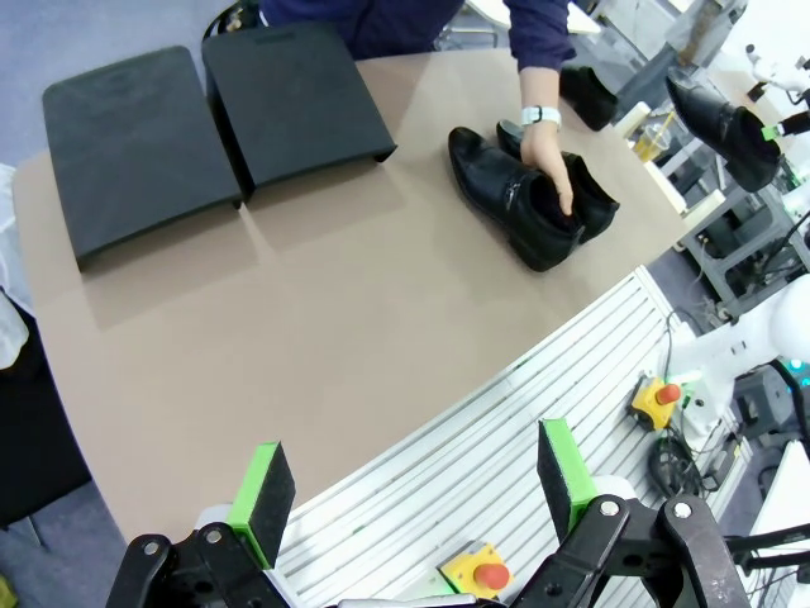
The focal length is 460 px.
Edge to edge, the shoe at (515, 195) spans 4.1 inches.
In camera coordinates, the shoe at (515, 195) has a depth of 25.4 inches.
